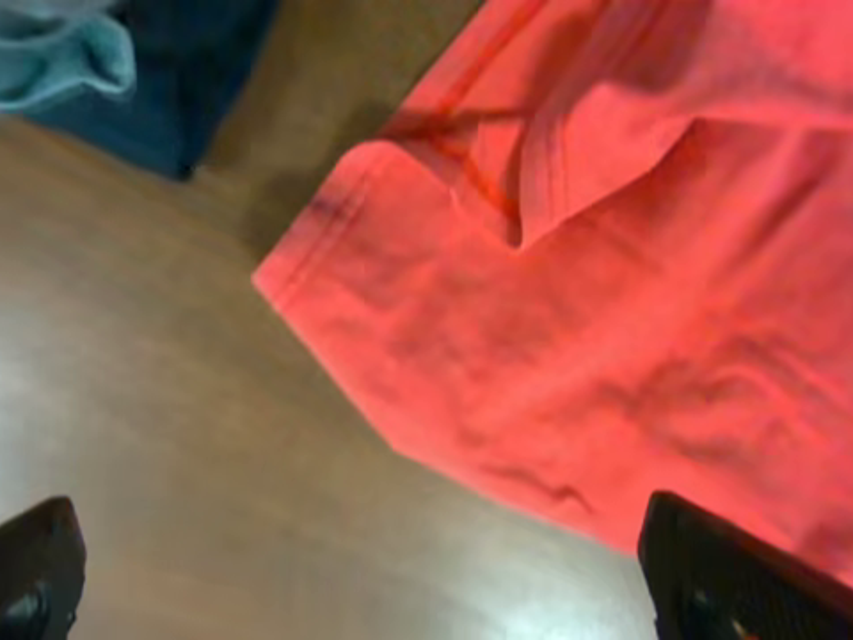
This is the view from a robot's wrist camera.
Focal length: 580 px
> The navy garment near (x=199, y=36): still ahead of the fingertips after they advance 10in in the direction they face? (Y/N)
N
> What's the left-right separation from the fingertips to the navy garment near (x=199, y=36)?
Roughly 0.060m left.
